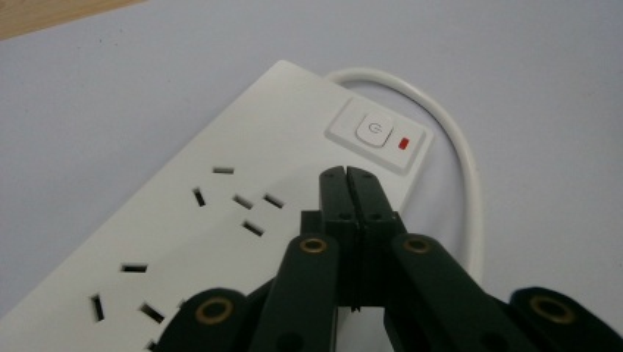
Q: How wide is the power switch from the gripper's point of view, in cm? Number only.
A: 1.3
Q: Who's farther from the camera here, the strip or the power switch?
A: power switch
